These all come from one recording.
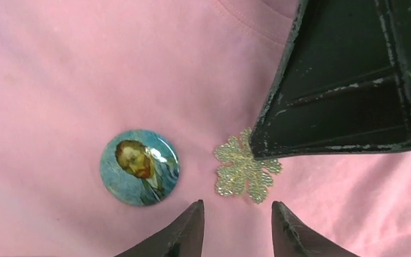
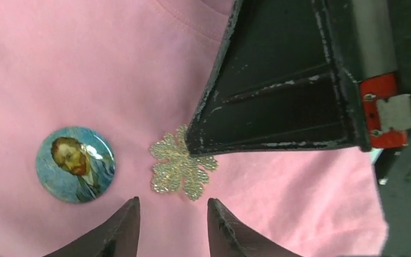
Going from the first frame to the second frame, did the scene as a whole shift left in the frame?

yes

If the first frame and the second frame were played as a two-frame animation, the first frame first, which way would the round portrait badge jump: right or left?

left

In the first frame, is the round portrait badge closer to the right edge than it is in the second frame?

yes

